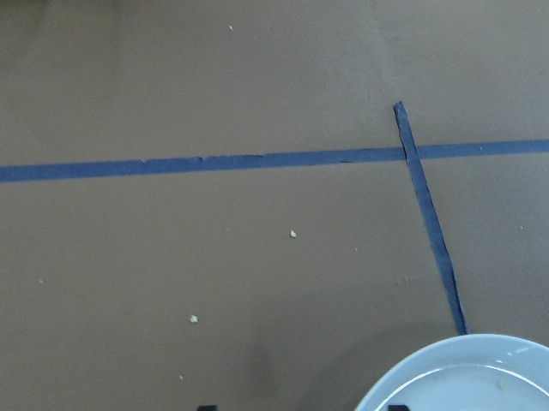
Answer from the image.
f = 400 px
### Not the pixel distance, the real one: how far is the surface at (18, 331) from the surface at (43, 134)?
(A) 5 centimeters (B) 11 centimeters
B

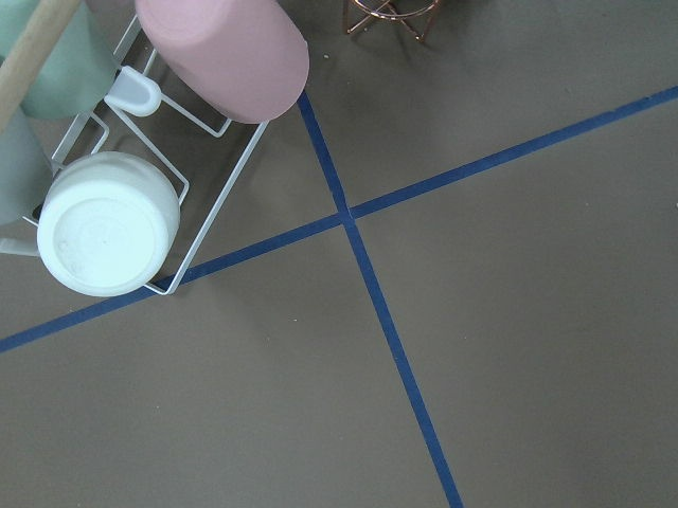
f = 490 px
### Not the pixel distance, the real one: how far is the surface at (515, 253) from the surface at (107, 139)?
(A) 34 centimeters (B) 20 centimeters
A

